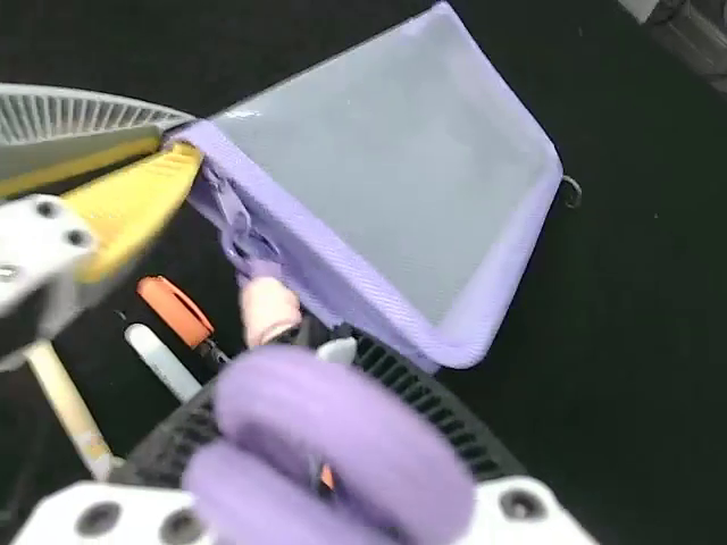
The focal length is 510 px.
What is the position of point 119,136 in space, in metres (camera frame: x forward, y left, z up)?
(0.171, 0.078, 0.043)

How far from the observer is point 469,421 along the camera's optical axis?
0.10m

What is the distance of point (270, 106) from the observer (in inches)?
8.30

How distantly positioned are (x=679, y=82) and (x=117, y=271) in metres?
0.36

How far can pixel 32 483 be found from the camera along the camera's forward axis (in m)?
0.24

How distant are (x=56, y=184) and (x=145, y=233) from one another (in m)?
0.16

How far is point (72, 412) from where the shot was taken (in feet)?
0.81

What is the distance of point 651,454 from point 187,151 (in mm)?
290

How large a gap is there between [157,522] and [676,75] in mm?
394

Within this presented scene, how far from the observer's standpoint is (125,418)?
0.25 meters

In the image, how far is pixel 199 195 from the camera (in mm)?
184

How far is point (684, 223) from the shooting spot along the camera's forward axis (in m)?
0.32

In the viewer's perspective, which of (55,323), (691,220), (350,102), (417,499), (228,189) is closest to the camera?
(417,499)

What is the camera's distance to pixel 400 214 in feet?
0.77

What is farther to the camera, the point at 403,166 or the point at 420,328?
the point at 403,166

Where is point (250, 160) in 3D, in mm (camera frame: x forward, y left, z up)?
(178, 37, 36)

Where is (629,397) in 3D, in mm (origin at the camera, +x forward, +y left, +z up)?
(296, -156, -75)

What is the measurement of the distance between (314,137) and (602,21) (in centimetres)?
24.1

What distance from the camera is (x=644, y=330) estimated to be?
30.6 centimetres

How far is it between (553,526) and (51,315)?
0.396 feet

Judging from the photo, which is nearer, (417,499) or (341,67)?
(417,499)

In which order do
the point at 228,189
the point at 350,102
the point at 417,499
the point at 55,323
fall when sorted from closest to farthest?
the point at 417,499 → the point at 55,323 → the point at 228,189 → the point at 350,102

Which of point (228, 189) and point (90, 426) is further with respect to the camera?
point (90, 426)
